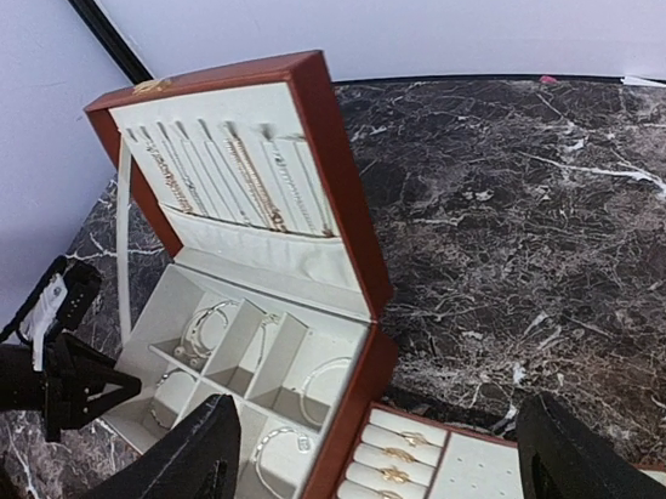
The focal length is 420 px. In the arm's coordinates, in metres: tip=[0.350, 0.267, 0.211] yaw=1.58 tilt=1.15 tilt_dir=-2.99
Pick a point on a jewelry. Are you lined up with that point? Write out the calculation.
Jewelry: pixel (308, 380)
Where the gripper would land, going straight down: (467, 461)
Error right in the picture ≈ -0.119 m
Error up in the picture ≈ 0.069 m
Picture right, in the arm's axes = (cos(yaw), sin(yaw)) = (cos(1.58), sin(1.58)) = (-0.009, 1.000)
Picture up, in the arm's axes = (-sin(yaw), cos(yaw)) = (-1.000, -0.009)
Move = error right · picture right + error up · picture up = -0.119 · (-0.009, 1.000) + 0.069 · (-1.000, -0.009) = (-0.068, -0.120) m
Target = tip + move = (0.350, 0.267) + (-0.068, -0.120) = (0.282, 0.147) m
Distance to move = √((-0.068)² + (-0.120)²) = 0.138 m
Lined up (within 0.02 m)? 0.138 ≥ 0.02, so no
